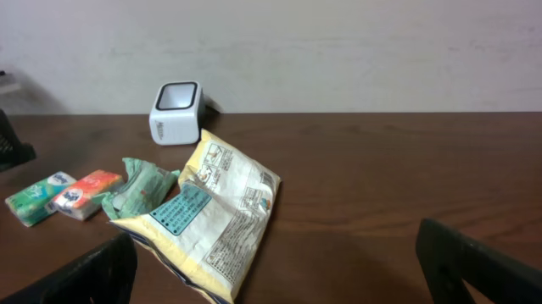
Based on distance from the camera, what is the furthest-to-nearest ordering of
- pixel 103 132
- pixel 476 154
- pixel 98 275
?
pixel 103 132 → pixel 476 154 → pixel 98 275

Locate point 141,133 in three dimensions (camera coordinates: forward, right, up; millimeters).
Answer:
(564, -268, 39)

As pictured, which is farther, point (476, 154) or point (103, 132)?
point (103, 132)

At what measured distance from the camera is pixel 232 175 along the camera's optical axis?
1.094 ft

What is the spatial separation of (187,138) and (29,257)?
274 mm

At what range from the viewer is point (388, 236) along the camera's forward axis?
0.995 ft

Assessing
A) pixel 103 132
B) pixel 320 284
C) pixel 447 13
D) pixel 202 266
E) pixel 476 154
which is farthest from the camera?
pixel 103 132

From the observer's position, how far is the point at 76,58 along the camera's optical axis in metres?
0.597

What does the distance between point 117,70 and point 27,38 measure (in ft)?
0.650

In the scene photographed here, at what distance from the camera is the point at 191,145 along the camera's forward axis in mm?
511

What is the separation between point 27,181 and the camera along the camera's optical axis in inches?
17.01

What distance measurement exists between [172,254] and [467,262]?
0.653 ft

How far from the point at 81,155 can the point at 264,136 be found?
33.5 cm

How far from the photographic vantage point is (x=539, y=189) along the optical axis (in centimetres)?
35.6

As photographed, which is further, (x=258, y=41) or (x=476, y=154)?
(x=258, y=41)

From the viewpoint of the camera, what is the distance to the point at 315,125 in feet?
1.807

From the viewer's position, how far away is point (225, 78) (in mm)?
581

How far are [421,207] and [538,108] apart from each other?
0.425 meters

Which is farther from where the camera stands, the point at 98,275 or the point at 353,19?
the point at 353,19

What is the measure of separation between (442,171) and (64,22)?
2.475ft

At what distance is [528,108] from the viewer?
0.545 meters

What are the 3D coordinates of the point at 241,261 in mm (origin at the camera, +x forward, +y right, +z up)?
(248, -27, -99)

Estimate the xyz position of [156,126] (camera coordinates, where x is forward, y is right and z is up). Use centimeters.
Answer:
(49.1, -20.5, 4.6)
